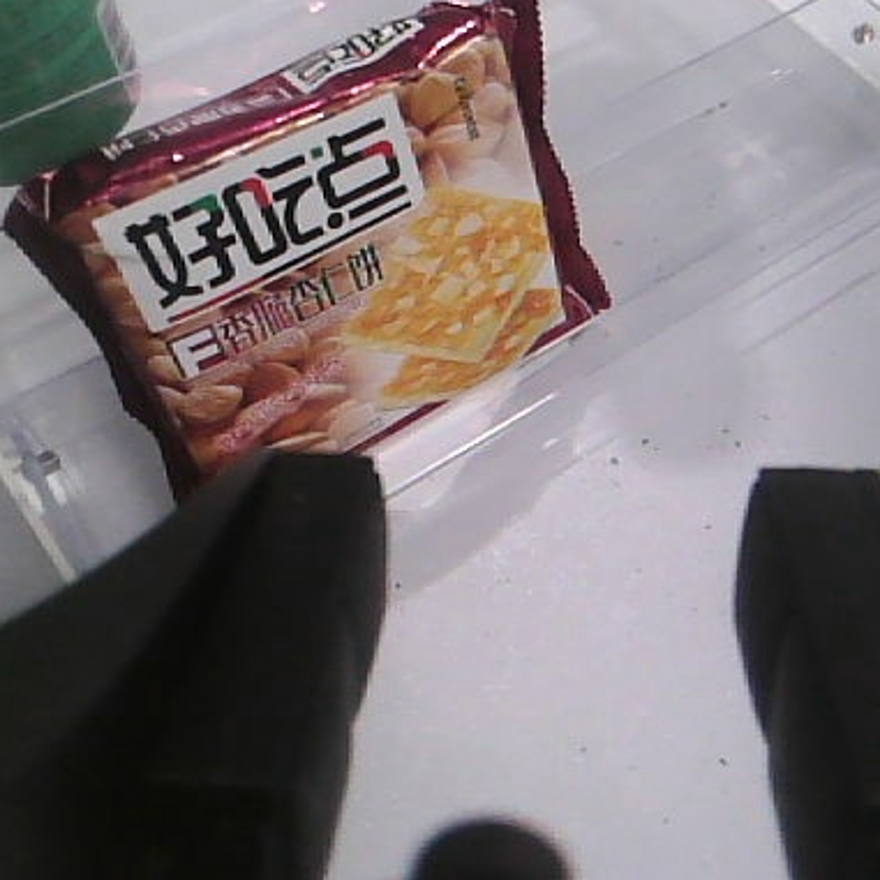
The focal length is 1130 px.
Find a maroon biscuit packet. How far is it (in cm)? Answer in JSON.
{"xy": [319, 252], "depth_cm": 30.1}
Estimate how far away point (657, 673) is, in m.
0.329
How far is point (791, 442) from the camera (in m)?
0.374
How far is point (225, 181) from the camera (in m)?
0.279
